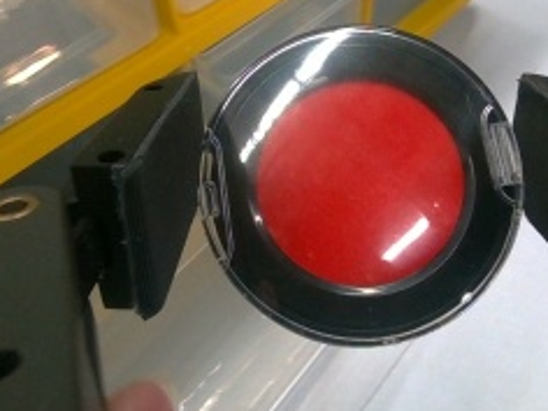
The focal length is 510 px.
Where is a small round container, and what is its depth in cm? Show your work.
Pixel: (361, 184)
Opposite edges: (200, 185), (521, 185)
Size in the image = 521 - 200 = 321 px
Actual size ≈ 5.6 cm
Depth = focal length * actual size / size in the image = 510 * 5.6 / 321 = 8.9 cm
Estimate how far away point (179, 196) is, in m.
0.094
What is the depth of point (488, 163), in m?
0.091
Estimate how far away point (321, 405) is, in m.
0.222
